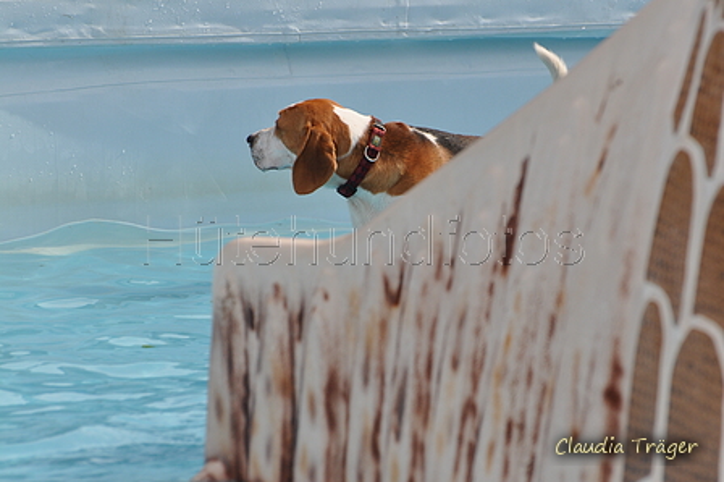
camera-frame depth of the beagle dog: 199cm
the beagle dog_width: 17cm
